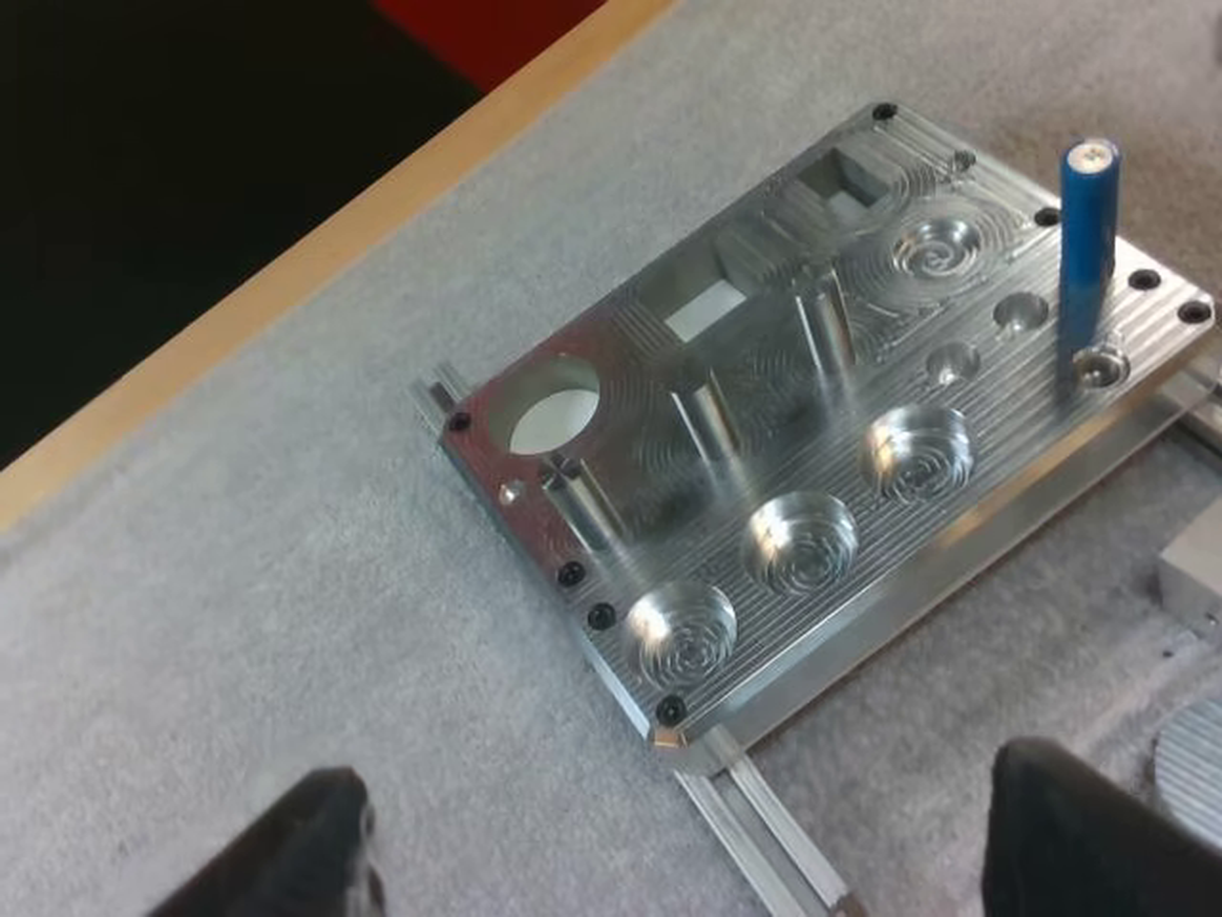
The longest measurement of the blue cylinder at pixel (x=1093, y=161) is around 0.068 m.
